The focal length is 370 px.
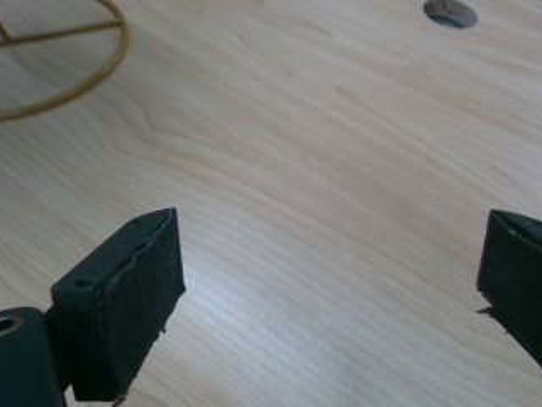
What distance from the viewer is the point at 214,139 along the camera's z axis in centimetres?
23.0

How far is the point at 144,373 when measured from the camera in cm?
15.9

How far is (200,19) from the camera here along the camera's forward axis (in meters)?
0.301

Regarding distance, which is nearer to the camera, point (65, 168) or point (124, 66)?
point (65, 168)

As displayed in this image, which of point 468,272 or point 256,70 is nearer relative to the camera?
point 468,272

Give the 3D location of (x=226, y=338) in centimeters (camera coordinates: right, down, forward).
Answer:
(-2.0, 6.0, 16.7)

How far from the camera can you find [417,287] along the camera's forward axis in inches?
7.10

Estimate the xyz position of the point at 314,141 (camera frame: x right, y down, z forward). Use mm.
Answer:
(28, -39, 232)

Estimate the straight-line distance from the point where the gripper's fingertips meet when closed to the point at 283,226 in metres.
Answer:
0.088

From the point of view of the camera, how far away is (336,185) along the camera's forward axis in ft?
0.700

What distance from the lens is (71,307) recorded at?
0.208ft

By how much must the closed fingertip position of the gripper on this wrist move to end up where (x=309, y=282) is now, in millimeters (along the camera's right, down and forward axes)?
(2, 33, 70)

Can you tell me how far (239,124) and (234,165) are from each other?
3.3cm

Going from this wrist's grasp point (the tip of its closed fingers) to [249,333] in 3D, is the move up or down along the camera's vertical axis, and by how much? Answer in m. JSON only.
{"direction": "down", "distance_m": 0.052}

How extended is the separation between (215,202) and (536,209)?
0.188 metres

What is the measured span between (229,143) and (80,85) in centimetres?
11.0

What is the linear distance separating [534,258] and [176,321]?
0.145m

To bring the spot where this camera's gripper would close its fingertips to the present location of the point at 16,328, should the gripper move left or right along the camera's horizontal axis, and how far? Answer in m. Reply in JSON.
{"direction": "left", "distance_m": 0.058}

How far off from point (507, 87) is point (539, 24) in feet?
0.355

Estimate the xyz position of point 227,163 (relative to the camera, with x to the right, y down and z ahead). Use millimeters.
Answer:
(-25, -24, 221)

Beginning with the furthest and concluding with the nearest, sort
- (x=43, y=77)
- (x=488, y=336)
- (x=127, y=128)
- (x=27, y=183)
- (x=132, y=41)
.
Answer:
(x=132, y=41)
(x=43, y=77)
(x=127, y=128)
(x=27, y=183)
(x=488, y=336)

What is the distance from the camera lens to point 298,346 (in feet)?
0.541

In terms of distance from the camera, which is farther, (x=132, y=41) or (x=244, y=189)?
(x=132, y=41)

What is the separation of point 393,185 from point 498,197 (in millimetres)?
64

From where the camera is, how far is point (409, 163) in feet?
0.733

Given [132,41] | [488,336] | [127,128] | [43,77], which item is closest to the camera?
[488,336]

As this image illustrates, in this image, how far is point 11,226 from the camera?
0.645 ft
